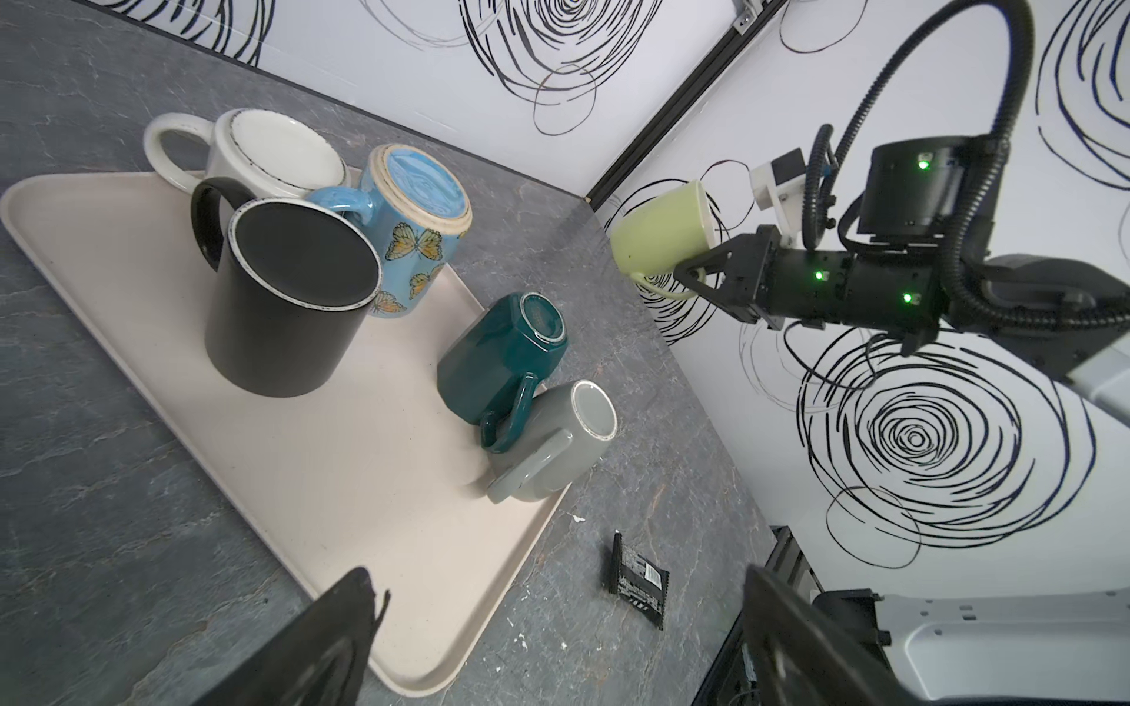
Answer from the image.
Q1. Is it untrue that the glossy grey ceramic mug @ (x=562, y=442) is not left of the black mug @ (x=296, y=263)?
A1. no

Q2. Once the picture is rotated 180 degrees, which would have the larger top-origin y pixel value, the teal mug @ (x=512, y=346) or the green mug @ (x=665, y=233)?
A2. the green mug

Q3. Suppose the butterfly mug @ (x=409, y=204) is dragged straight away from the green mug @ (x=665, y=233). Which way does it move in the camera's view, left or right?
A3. left

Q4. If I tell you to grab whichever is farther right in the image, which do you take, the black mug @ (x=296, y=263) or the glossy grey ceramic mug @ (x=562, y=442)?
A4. the glossy grey ceramic mug

